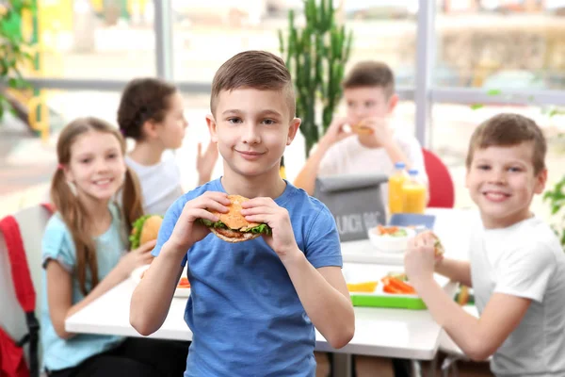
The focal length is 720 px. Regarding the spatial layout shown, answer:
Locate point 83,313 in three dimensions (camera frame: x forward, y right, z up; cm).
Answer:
(179, -50, -31)

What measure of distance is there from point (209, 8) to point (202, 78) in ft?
1.47

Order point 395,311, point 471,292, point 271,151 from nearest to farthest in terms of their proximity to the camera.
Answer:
point 271,151
point 395,311
point 471,292

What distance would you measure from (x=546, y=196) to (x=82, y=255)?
217cm

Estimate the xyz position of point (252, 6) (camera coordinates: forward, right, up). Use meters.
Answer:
(4.34, -0.18, 1.10)

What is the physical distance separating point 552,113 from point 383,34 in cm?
126

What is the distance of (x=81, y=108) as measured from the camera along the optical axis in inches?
187

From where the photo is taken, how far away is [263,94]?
1.22 m

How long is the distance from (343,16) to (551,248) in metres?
2.60

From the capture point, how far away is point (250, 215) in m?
1.18

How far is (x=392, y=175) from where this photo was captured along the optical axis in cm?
283

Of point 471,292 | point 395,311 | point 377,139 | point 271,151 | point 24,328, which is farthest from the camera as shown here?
point 471,292

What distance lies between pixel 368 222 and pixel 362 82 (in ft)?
2.69

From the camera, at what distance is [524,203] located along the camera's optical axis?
6.10 ft

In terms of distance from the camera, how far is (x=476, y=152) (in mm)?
1917

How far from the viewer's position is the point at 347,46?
3.64 m

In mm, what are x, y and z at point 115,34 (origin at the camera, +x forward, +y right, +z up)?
(4695, -1096, 1009)

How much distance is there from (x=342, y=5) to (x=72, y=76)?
1795 mm

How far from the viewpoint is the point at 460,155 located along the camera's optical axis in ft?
13.2

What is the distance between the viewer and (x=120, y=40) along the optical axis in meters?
4.67

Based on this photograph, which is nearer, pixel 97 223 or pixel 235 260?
pixel 235 260

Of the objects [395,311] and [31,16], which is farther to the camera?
[31,16]

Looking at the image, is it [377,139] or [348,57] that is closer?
[377,139]
